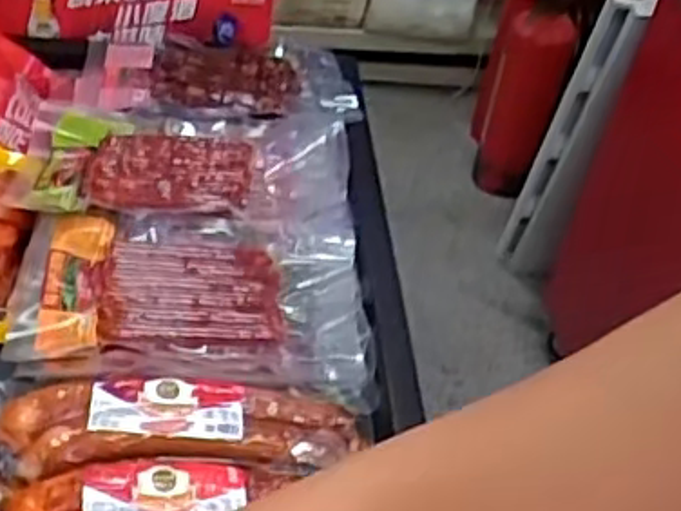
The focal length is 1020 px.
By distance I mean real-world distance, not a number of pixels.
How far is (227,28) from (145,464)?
1.684 feet

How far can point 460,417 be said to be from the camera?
353mm

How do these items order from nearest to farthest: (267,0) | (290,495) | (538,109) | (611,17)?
1. (290,495)
2. (267,0)
3. (611,17)
4. (538,109)

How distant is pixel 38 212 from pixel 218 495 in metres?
0.286

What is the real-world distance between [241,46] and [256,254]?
0.953ft

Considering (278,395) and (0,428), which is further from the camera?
(278,395)

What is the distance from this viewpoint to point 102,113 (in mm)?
919

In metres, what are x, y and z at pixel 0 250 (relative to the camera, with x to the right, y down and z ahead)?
(-0.273, -0.004, 0.794)

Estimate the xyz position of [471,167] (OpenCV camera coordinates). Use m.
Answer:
(0.295, -0.199, 2.404)

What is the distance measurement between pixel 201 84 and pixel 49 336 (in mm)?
326

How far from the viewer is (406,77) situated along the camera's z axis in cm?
249.9

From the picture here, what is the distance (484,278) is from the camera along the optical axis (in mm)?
2058

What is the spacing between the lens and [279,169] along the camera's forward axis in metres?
0.873

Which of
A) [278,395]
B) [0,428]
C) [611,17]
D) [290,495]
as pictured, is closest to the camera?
[290,495]

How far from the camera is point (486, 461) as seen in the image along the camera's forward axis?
1.083ft

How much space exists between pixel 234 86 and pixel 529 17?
4.426ft

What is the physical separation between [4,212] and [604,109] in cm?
124.2

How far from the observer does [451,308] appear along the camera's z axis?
80.50 inches

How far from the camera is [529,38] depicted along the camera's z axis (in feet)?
7.003

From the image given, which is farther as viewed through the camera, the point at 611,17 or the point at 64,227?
the point at 611,17

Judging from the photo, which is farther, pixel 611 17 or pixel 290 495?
pixel 611 17

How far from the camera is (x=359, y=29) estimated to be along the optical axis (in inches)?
94.46

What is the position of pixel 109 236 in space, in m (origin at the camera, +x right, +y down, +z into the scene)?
(-0.186, -0.016, 0.806)
